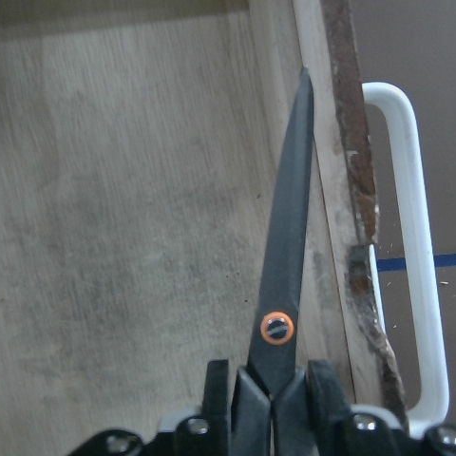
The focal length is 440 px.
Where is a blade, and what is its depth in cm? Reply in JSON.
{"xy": [270, 361], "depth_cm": 14.6}
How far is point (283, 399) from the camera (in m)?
0.14
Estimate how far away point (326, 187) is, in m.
0.18
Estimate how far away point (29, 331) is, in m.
0.21
